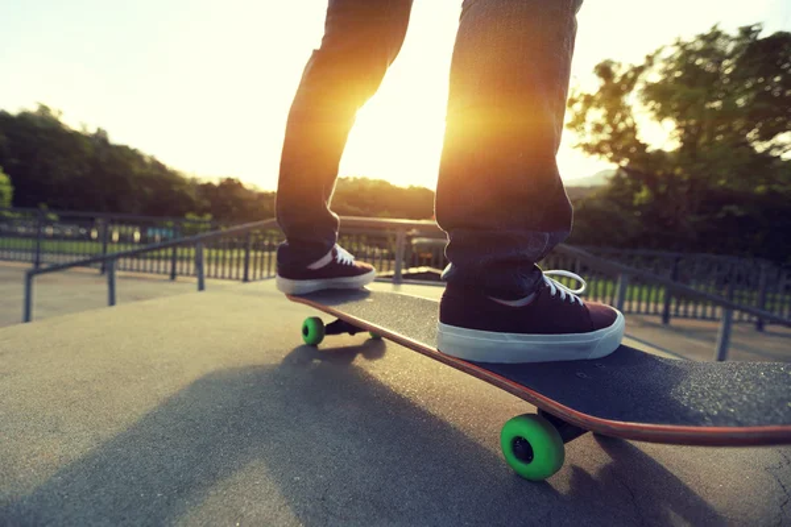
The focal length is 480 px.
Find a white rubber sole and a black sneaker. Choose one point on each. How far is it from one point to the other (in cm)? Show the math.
White rubber sole: at (527, 344), depth: about 64.8 cm
Black sneaker: at (527, 326), depth: about 65.2 cm
Difference across the image: about 2.4 cm
Depth difference = 65.2 - 64.8 = 0.4 cm
Straight-line distance = sqrt(difference across the image^2 + depth difference^2) = sqrt(2.4^2 + 0.4^2) = 2.4 cm
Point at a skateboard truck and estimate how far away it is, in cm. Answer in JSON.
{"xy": [331, 328], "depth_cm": 115.7}
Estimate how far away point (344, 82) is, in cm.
99.9
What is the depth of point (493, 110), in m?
0.635
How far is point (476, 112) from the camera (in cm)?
64.4
